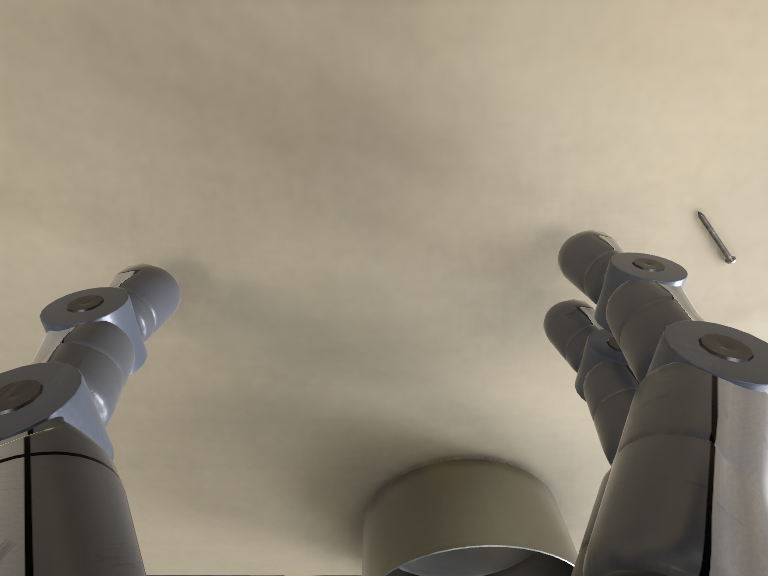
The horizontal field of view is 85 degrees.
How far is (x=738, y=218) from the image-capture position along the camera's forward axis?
143 mm

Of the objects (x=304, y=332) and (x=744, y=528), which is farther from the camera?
(x=304, y=332)

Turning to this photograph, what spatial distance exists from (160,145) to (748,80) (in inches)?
6.93

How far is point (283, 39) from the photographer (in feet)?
0.383

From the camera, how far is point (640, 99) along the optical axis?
0.125m

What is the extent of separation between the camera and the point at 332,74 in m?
0.121

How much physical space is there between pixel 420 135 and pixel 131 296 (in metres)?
0.093

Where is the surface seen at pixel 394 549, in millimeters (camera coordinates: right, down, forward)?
(4, 107, 173)

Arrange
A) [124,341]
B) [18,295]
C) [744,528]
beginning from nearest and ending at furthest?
[744,528] → [124,341] → [18,295]

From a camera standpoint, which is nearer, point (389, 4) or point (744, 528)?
point (744, 528)

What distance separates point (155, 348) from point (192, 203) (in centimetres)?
6.4

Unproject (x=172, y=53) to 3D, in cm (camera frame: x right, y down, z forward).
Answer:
(-5.9, -6.6, 11.8)

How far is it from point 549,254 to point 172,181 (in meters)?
0.129

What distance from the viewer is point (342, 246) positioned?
14.6 centimetres

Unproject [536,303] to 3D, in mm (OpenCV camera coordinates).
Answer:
(57, 6, 158)

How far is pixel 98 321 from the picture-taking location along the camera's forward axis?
0.097m

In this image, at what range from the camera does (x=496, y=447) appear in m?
0.194

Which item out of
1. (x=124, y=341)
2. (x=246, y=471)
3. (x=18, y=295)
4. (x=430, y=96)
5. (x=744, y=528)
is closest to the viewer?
(x=744, y=528)

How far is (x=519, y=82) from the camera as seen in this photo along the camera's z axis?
123 millimetres

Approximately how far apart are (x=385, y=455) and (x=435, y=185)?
127 millimetres

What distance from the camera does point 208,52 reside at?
0.118 metres

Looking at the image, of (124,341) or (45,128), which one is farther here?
(45,128)

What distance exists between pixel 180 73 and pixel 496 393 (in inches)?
6.32
